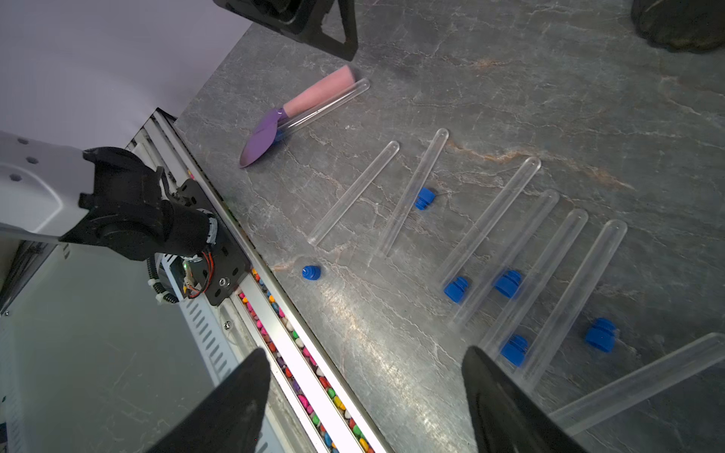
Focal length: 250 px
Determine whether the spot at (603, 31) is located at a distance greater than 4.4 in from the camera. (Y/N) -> Y
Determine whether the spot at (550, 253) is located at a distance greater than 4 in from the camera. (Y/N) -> Y
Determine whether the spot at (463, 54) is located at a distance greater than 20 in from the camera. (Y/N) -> N
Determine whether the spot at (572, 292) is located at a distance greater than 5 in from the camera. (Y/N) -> Y
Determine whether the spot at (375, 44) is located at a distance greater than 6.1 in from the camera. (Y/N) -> Y
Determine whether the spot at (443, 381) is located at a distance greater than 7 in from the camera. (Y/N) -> Y
